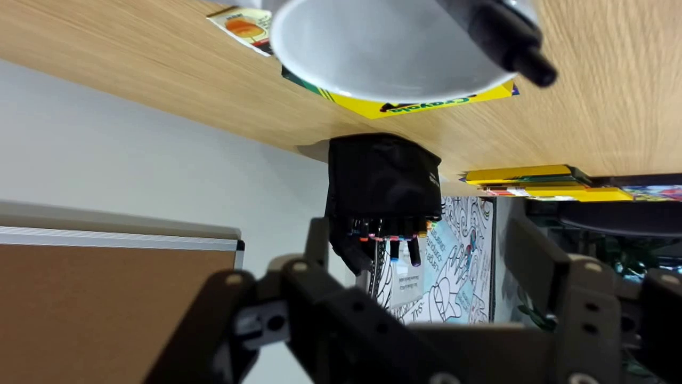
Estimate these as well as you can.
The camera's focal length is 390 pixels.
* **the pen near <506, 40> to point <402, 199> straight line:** 46 centimeters
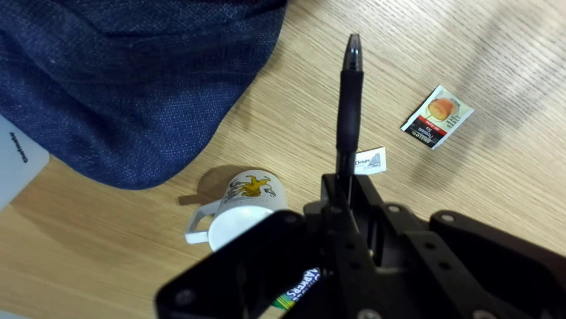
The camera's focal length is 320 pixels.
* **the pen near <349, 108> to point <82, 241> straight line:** 49 centimeters
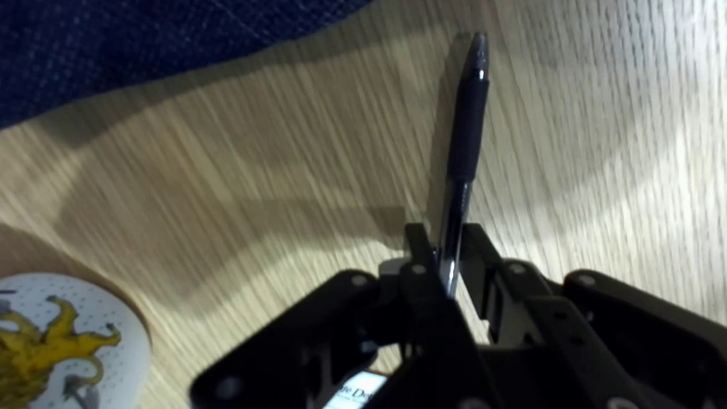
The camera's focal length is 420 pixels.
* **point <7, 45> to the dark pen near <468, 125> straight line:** 15 centimeters
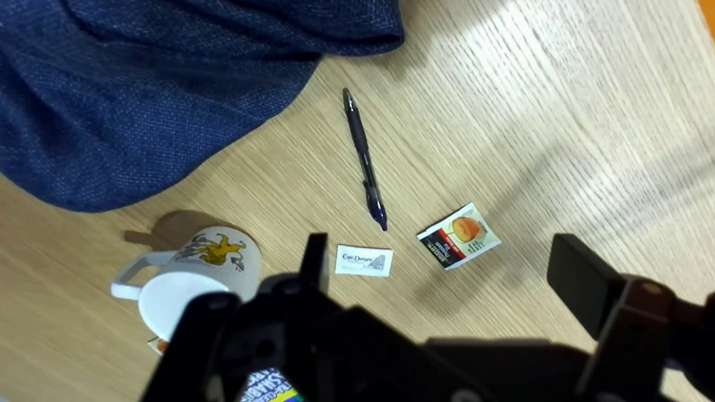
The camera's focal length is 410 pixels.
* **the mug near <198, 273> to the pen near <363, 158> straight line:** 17 centimeters
